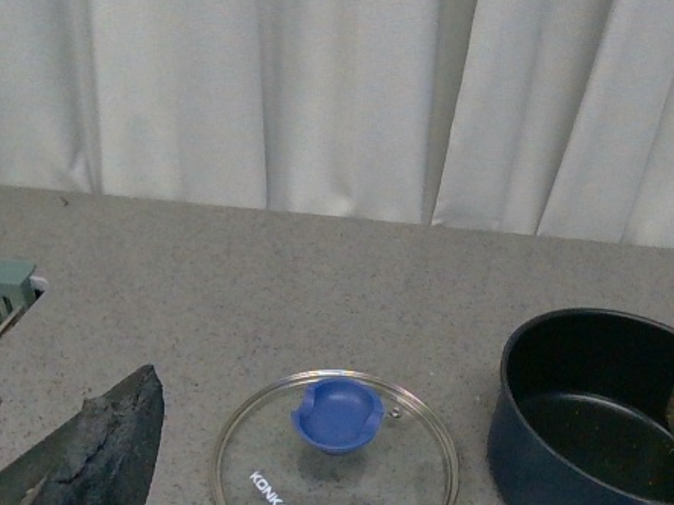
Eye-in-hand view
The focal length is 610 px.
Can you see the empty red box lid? no
is the lid @ (333, 473) further away than 200mm from cam yes
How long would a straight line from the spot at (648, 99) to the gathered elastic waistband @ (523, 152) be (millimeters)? no gathered elastic waistband in view
